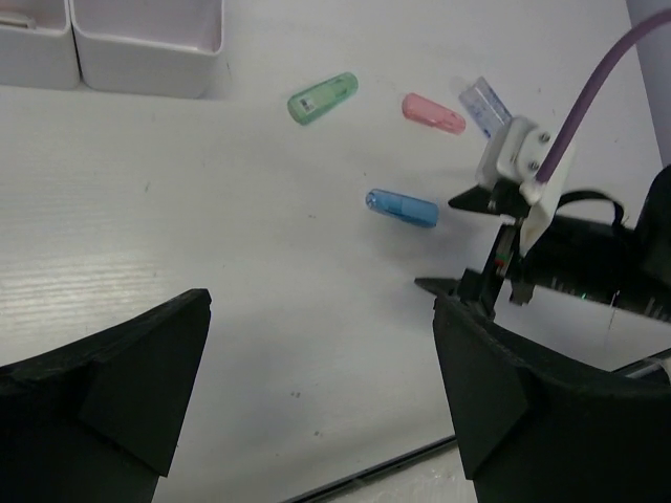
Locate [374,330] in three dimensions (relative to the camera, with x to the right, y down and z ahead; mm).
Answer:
(38, 74, 403)

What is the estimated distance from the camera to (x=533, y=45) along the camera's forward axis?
582 millimetres

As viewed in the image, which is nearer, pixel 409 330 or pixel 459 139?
pixel 409 330

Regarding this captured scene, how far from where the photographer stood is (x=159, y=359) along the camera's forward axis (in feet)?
0.361

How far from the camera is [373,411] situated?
391 millimetres

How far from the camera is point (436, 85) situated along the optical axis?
48.4 centimetres

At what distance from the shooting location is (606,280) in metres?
0.271

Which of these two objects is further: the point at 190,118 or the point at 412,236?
the point at 412,236

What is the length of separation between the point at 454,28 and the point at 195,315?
52.2cm

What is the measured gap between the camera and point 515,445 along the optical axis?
0.080 m

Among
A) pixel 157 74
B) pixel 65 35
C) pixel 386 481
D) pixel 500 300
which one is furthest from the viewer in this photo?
pixel 500 300

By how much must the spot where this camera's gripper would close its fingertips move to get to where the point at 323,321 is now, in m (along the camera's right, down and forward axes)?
(-0.005, 0.044, 0.231)

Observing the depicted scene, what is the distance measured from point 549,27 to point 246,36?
1.569 feet

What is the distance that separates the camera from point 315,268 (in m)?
0.383

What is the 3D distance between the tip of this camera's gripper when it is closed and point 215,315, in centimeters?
21.2

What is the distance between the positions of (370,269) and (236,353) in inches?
5.95

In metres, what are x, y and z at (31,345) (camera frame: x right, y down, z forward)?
(-0.209, 0.062, 0.281)

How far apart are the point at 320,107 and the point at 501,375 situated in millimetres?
356

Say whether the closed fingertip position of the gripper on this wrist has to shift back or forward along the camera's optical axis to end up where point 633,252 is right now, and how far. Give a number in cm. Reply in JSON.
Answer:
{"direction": "forward", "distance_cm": 10.0}

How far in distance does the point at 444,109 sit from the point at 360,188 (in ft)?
0.489

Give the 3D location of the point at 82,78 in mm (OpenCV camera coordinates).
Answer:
(-196, -137, 315)

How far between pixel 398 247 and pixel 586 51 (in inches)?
19.71

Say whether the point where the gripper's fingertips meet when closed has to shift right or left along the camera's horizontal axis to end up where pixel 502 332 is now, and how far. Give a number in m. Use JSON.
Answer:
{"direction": "right", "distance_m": 0.048}

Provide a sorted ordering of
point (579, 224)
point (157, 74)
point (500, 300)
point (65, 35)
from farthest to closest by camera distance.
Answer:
1. point (500, 300)
2. point (157, 74)
3. point (579, 224)
4. point (65, 35)

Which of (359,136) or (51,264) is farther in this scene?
(359,136)

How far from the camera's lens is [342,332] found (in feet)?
1.269

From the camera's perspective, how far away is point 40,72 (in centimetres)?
28.6
